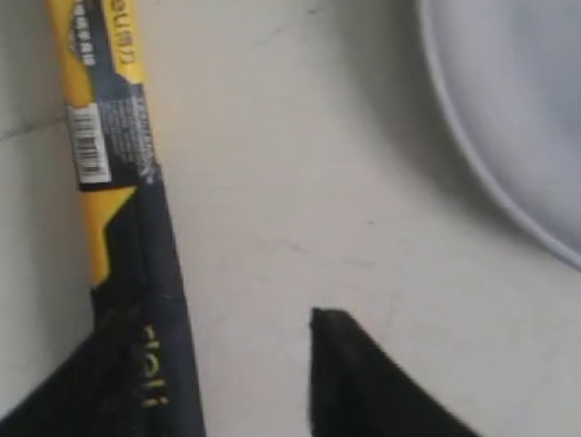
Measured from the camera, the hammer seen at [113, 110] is 8 inches away.
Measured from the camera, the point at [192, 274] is 9 inches away.
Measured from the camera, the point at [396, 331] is 9 inches away.
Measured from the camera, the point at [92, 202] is 8 inches away.
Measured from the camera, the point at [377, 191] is 9 inches away.
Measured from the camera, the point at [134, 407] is 4 inches away.
